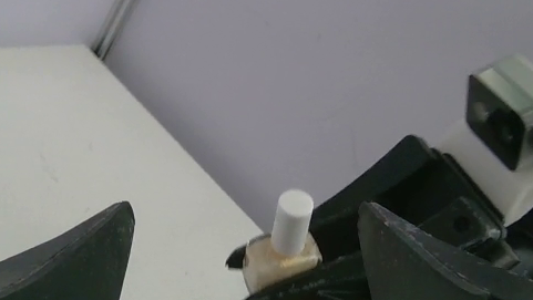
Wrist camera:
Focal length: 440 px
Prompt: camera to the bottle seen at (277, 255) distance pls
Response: ~20.5 cm

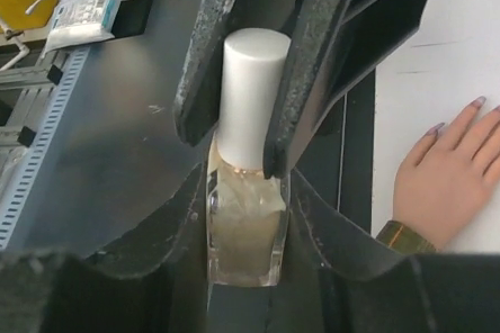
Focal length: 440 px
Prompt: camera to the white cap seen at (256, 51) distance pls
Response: ~9.4 cm

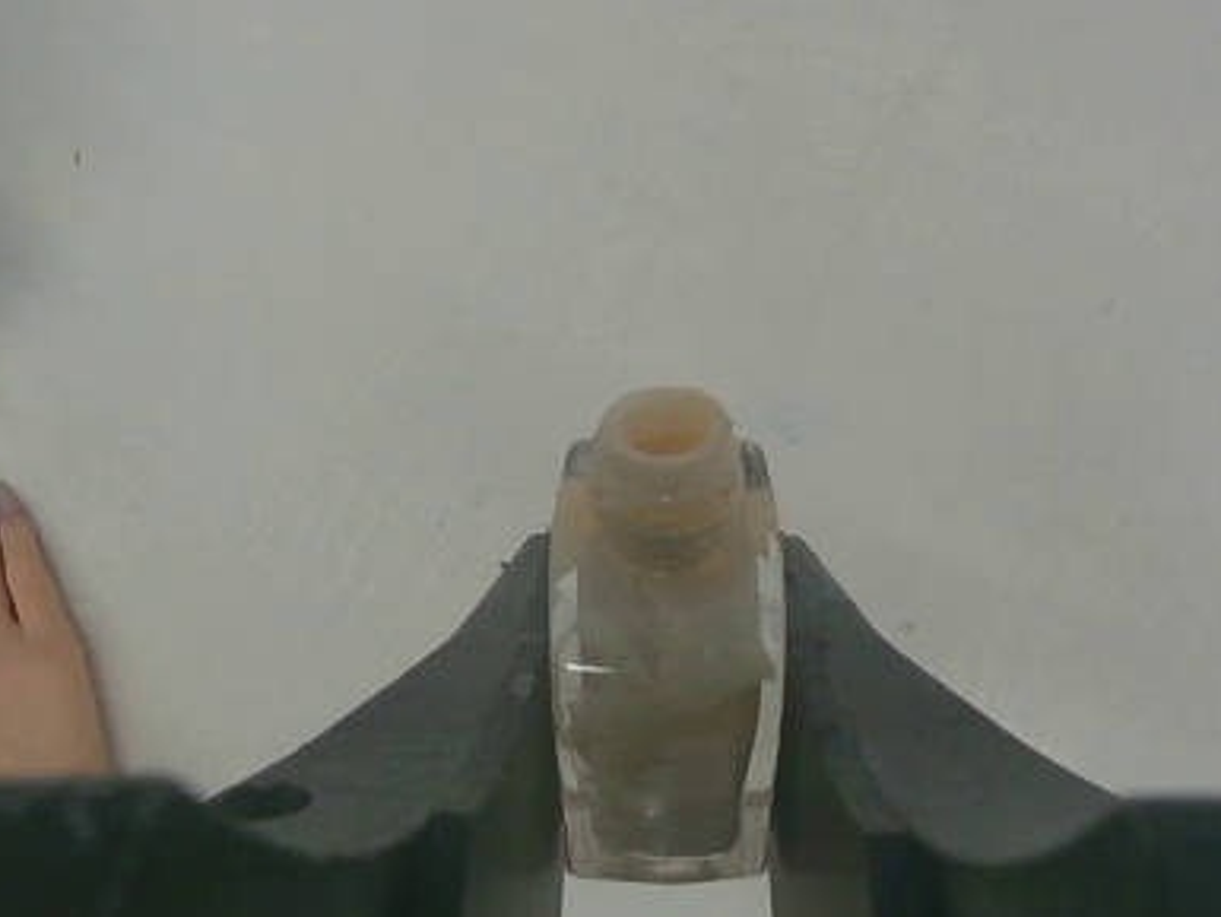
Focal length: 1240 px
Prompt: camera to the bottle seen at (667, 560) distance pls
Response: ~10.9 cm

